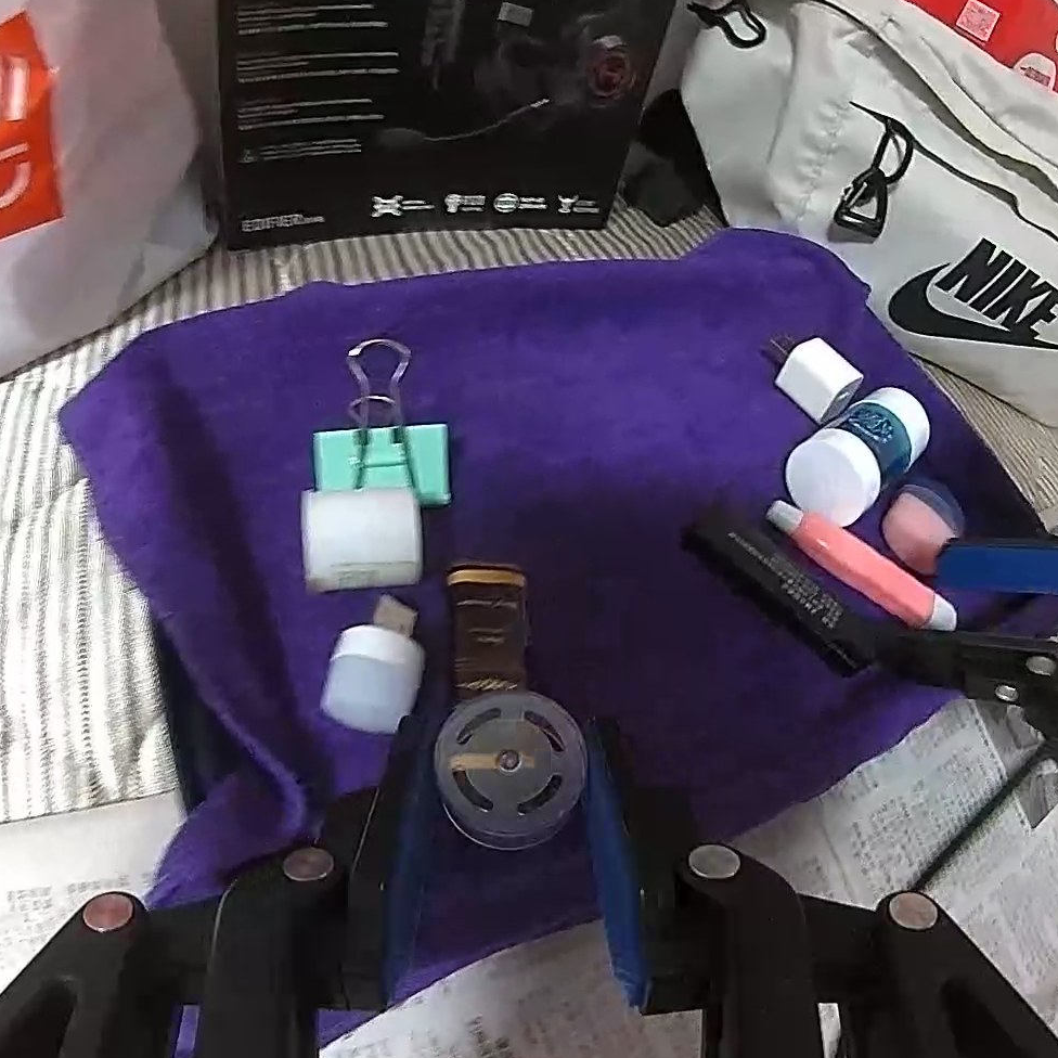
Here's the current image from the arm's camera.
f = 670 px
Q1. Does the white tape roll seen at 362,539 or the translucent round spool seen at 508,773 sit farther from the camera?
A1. the white tape roll

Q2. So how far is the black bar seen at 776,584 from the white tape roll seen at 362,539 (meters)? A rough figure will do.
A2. 0.13 m

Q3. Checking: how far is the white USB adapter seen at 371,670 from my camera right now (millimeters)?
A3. 161 mm

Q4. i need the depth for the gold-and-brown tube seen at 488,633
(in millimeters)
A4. 184 mm

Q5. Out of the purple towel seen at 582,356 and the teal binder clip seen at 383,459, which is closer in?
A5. the teal binder clip

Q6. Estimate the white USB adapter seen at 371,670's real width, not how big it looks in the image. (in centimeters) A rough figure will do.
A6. 2 cm

